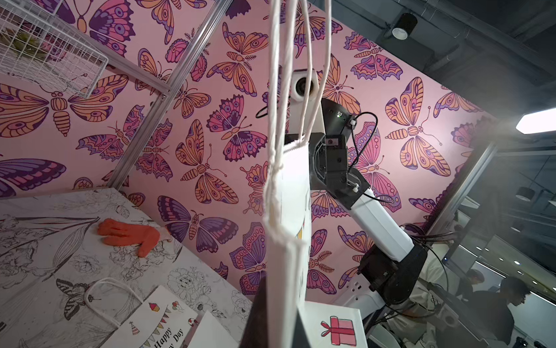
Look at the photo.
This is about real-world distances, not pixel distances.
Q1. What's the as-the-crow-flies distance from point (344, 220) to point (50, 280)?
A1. 0.756 m

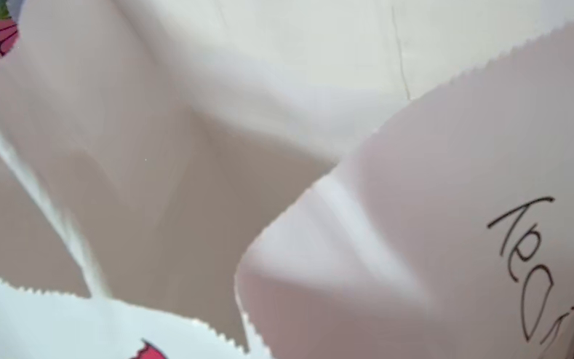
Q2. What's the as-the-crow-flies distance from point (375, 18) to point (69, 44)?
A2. 0.120 m

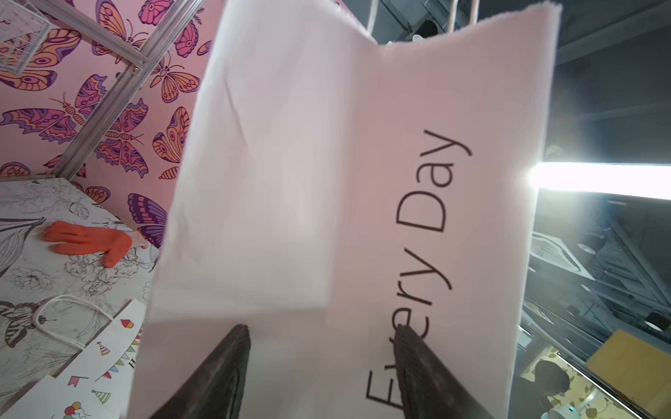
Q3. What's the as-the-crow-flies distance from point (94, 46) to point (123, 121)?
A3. 0.202 m

